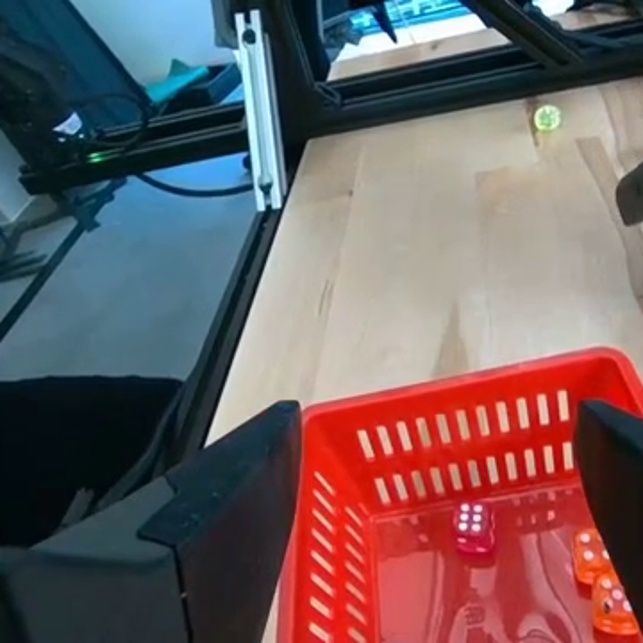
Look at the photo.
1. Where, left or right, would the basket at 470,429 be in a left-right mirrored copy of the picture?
Left
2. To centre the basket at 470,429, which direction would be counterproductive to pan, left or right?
Left
